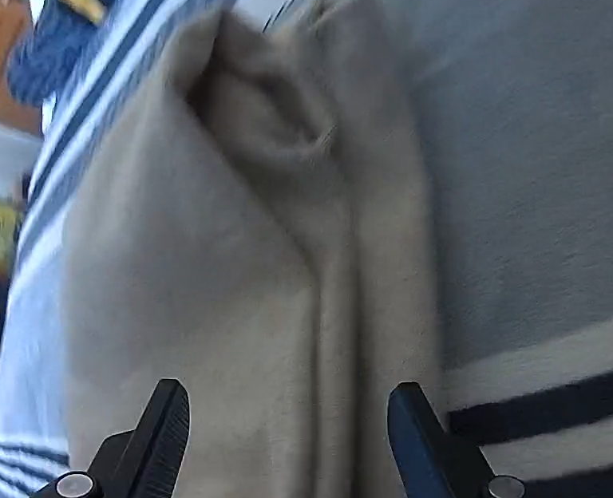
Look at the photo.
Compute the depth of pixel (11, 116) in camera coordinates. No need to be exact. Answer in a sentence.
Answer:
The depth is 2296mm.
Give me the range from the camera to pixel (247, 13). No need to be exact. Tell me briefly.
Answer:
343mm, roughly.
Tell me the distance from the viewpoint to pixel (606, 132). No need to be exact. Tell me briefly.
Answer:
About 131mm from the camera.
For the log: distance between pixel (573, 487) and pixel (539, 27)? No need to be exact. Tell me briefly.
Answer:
Looks like 157mm.
